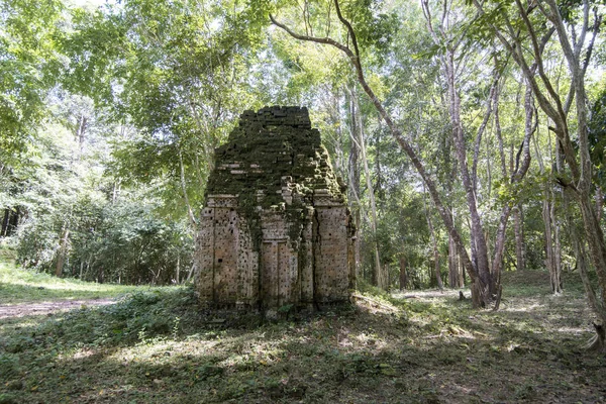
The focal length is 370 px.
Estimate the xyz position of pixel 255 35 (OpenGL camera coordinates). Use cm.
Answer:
(-167, 578, -1299)

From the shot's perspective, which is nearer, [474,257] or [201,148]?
[474,257]

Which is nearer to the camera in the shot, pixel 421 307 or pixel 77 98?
pixel 421 307

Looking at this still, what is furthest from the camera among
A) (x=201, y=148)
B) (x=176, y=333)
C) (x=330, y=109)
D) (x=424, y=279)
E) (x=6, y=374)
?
(x=424, y=279)

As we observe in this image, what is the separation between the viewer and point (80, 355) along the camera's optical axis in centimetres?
605

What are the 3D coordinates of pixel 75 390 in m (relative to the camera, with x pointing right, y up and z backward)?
(-2.92, -2.41, -4.79)

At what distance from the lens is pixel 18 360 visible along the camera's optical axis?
565 centimetres

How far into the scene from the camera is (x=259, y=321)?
24.2 feet

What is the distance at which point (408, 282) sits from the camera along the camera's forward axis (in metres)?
32.0

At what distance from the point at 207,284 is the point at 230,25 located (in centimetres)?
948

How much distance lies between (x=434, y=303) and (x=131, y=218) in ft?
58.0

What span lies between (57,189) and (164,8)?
12.8 m

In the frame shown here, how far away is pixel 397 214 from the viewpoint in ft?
77.3

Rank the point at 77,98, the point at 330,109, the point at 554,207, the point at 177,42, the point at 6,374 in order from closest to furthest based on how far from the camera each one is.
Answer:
the point at 6,374, the point at 554,207, the point at 177,42, the point at 330,109, the point at 77,98

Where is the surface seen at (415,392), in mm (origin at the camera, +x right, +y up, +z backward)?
(1438, -2430, -4770)

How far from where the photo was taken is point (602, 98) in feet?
23.1

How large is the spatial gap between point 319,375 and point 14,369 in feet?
14.3

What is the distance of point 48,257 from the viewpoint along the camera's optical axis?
2122cm

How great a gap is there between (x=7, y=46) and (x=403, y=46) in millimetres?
15645

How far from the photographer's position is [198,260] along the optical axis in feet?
26.3

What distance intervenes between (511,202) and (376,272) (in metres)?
14.5

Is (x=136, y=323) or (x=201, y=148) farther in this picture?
(x=201, y=148)

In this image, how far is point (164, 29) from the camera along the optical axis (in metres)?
13.2
